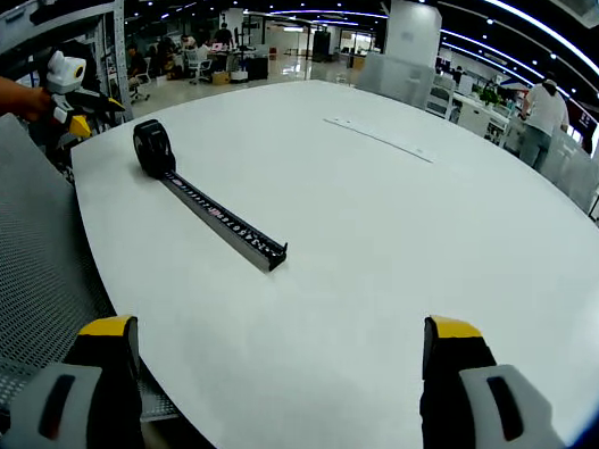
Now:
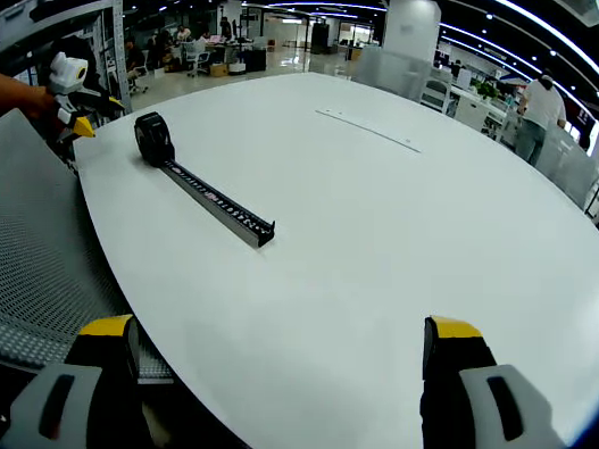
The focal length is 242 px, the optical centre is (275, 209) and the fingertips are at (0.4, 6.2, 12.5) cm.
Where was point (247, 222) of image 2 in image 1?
[255, 242]
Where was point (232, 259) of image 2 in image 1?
[240, 283]
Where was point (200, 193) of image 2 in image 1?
[203, 209]
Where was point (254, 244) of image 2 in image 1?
[264, 268]
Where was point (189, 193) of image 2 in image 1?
[191, 209]
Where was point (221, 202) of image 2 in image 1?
[226, 220]
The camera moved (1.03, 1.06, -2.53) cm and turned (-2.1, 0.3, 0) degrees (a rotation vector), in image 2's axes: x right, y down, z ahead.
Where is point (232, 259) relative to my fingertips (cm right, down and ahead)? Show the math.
In image 1: (240, 283)
Lens distortion: too large to triangulate
Depth by eye ≈ 24.9 cm
Right of the camera ≈ -4.5 cm
Down from the camera ≈ 5.3 cm
Offset = (right, down, depth) - fingertips = (-4.5, 5.3, 24.9) - (0.4, 6.2, 12.5) = (-4.9, -0.9, 12.4) cm
Between the fingers? no
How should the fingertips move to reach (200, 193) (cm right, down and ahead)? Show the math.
In image 1: (203, 209)
Lens distortion: small
Without the rotation = (203, 209) rotated by (2.1, -0.3, 0) degrees = (202, 200)
Shift in y = 200 - 193 = 7 px, too small to triangulate
Depth by eye ≈ 31.3 cm
Right of the camera ≈ -10.0 cm
Down from the camera ≈ -2.1 cm
Offset = (right, down, depth) - fingertips = (-10.0, -2.1, 31.3) - (0.4, 6.2, 12.5) = (-10.4, -8.3, 18.8) cm
Between the fingers? no
